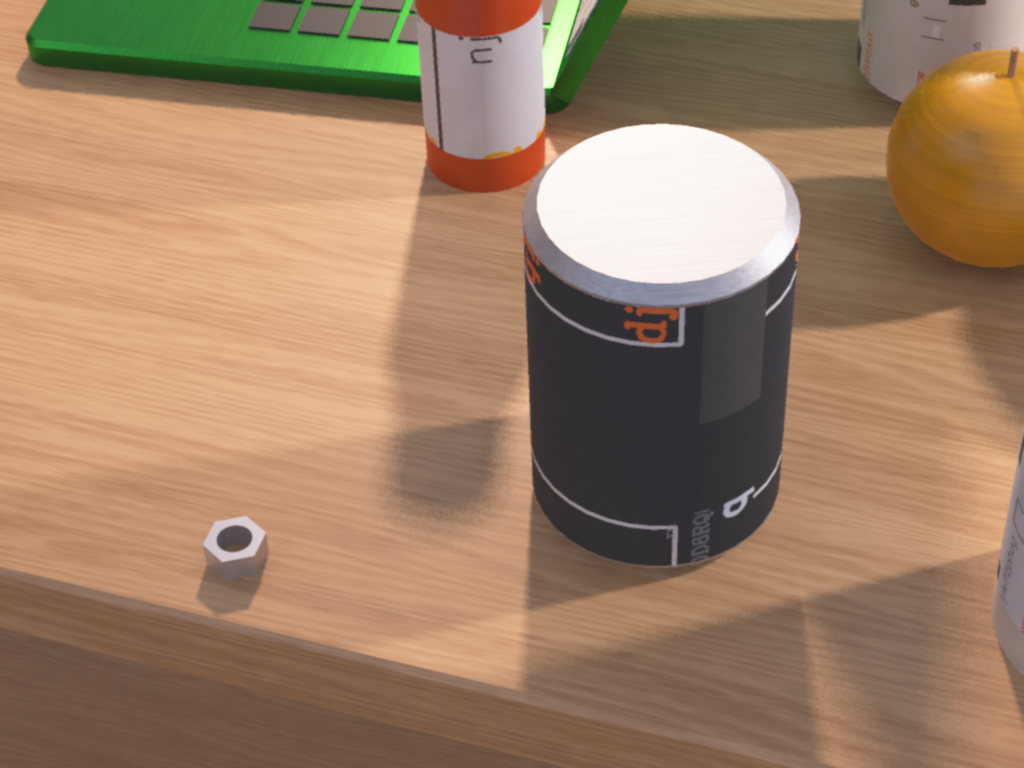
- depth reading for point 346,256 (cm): 73.4
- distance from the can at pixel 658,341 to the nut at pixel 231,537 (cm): 15.3
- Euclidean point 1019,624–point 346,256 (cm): 26.4
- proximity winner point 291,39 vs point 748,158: point 748,158
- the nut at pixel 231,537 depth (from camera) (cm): 64.0
